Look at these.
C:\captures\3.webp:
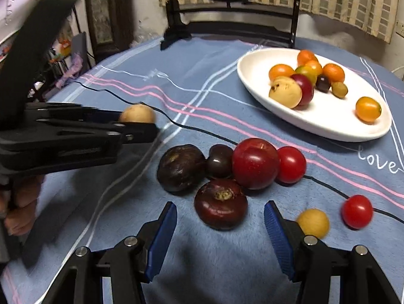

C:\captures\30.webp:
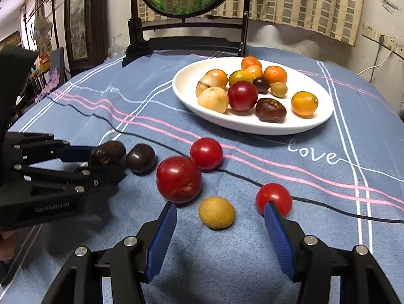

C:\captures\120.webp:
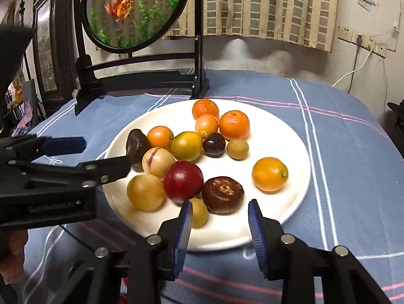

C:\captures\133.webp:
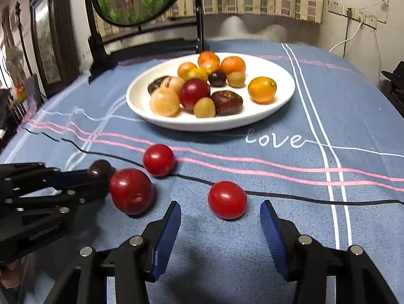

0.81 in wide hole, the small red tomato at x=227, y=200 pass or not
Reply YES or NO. NO
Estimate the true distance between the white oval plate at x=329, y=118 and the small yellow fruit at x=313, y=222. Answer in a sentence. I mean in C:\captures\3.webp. From the white oval plate at x=329, y=118 to the small yellow fruit at x=313, y=222 it is 6.2 in.
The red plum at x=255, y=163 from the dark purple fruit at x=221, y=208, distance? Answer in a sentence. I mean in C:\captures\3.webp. The dark purple fruit at x=221, y=208 lies at a distance from the red plum at x=255, y=163 of about 1.6 in.
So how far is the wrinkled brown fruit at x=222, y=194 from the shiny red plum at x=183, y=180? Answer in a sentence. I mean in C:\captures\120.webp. The distance separating the wrinkled brown fruit at x=222, y=194 and the shiny red plum at x=183, y=180 is roughly 1.5 in.
